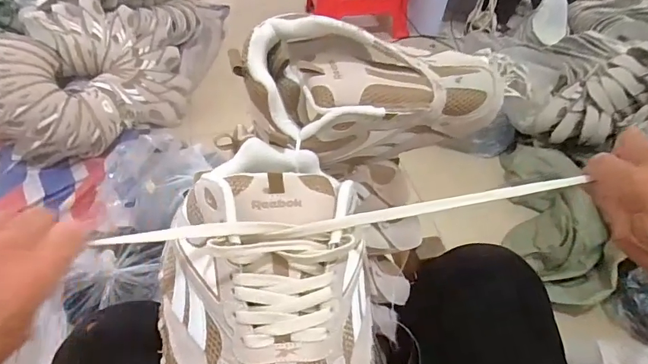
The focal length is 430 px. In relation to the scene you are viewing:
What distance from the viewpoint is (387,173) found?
56.3 centimetres

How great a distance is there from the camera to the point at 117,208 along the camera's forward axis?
1119 millimetres

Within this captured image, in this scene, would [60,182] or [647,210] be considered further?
[60,182]

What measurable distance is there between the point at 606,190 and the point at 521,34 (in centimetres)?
164.8

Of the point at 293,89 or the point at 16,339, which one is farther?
the point at 293,89

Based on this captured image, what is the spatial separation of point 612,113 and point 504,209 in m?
0.430

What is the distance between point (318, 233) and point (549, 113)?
1.119 metres

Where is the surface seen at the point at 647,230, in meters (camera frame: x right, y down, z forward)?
(0.200, 0.030, 0.270)

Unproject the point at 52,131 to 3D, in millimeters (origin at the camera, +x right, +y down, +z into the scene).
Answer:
(-720, -133, 1149)

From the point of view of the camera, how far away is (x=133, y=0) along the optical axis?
157.6 cm

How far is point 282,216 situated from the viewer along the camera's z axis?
302 millimetres

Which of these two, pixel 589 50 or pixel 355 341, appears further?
pixel 589 50

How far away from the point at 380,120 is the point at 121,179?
96.3cm

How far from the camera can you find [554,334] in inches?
15.58

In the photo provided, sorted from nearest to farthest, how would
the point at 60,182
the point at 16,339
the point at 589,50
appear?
the point at 16,339 → the point at 60,182 → the point at 589,50

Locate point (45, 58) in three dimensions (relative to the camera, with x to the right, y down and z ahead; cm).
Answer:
(-79.5, -35.4, 123.7)

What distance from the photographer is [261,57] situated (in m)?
0.348

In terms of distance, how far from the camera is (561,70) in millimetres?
1338

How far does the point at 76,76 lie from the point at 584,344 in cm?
148.0

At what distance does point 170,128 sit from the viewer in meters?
1.387

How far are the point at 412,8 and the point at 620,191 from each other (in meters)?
1.840

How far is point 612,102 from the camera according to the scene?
1171 mm

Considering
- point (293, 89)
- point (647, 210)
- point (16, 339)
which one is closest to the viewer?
point (16, 339)
